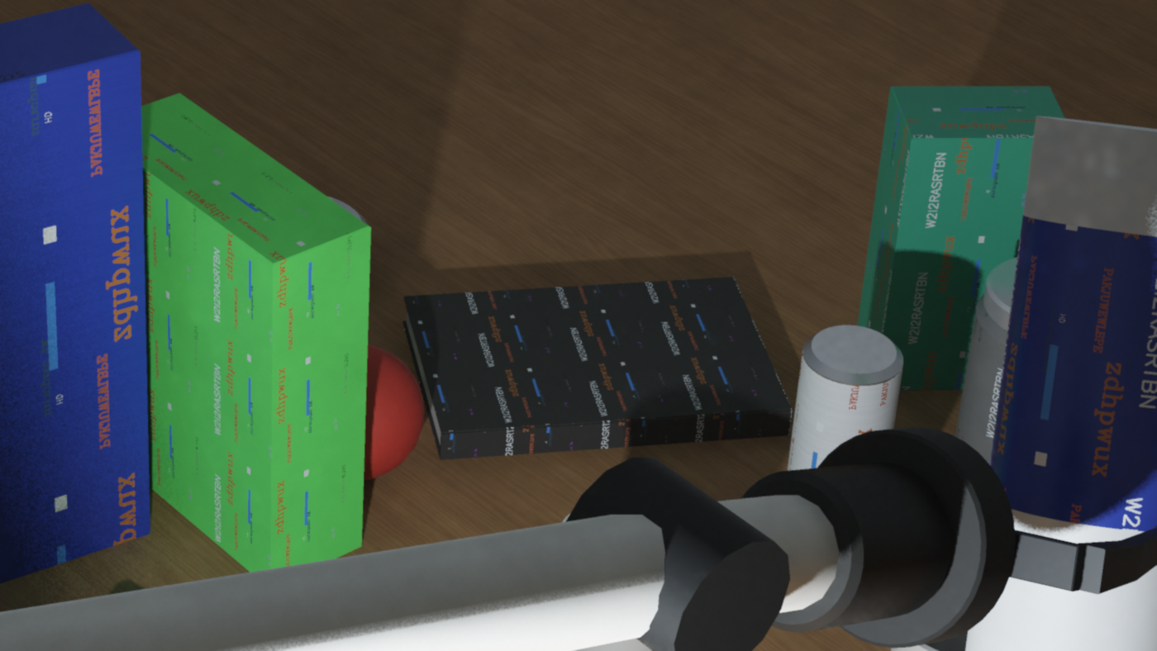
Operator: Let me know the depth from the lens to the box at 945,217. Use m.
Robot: around 1.71m
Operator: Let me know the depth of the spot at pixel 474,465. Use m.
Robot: around 1.69m
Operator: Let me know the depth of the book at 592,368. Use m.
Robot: around 1.75m
